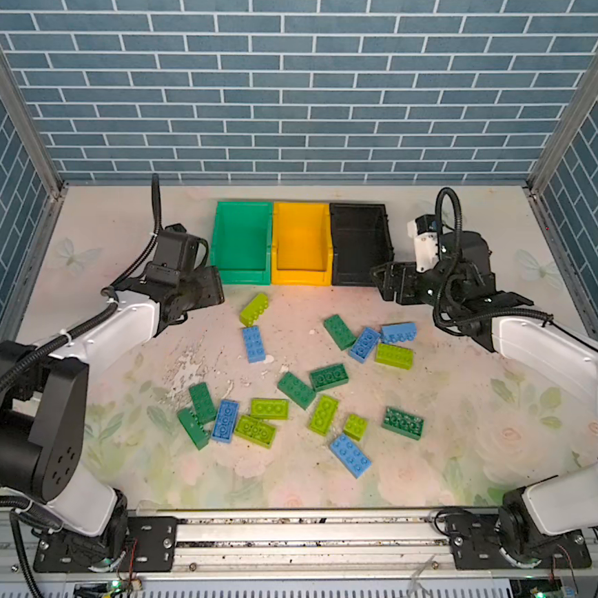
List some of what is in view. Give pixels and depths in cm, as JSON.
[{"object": "yellow plastic bin", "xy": [302, 229], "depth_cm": 112.9}, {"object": "black plastic bin", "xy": [370, 262], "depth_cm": 90.5}, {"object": "small lime lego brick", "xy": [356, 426], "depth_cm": 85.3}, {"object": "aluminium base rail", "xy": [312, 574], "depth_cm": 73.2}]
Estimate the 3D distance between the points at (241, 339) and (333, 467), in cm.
27.7
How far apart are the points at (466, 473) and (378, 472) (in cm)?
14.3
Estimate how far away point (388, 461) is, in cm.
83.5
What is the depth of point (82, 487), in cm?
56.8
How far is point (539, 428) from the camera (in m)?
0.873
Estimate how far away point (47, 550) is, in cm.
74.4
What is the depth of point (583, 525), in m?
0.571
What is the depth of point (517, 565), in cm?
73.4
